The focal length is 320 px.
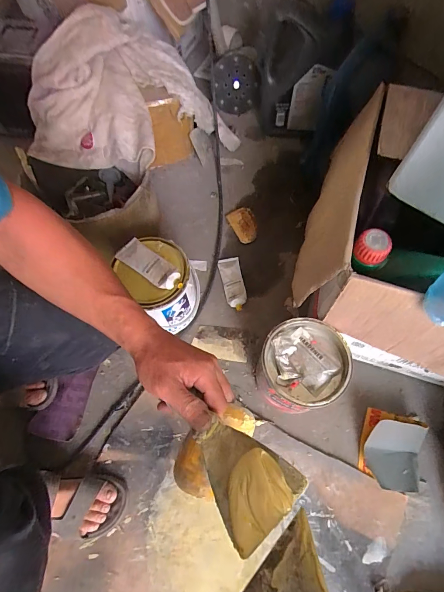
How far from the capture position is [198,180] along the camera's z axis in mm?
885

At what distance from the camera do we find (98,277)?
0.355 meters

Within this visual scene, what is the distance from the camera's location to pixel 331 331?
55.1cm

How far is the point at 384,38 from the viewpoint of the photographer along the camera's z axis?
665 mm

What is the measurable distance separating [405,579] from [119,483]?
533 millimetres

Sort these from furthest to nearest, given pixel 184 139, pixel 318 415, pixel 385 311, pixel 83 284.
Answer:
pixel 184 139, pixel 318 415, pixel 385 311, pixel 83 284

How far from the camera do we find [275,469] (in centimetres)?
25.0

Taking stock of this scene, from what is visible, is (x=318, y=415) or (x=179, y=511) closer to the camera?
(x=179, y=511)

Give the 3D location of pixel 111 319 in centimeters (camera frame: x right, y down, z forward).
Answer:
(-11.8, 2.7, 34.7)

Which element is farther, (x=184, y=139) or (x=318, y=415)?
(x=184, y=139)

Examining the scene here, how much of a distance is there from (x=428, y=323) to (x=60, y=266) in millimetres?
465

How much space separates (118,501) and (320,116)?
1.016 m

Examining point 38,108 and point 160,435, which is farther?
point 38,108

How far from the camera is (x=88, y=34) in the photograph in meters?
0.680

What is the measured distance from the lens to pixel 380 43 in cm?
67.0

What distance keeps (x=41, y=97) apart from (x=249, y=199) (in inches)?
19.92

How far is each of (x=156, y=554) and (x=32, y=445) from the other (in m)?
0.329

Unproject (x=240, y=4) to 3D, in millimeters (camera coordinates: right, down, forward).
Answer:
(58, -845, 973)

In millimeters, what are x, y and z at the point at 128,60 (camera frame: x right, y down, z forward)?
(-204, -519, 745)

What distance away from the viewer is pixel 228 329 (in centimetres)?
71.5

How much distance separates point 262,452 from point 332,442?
431 millimetres

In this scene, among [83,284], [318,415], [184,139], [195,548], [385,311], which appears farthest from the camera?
[184,139]

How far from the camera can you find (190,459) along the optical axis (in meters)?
0.331
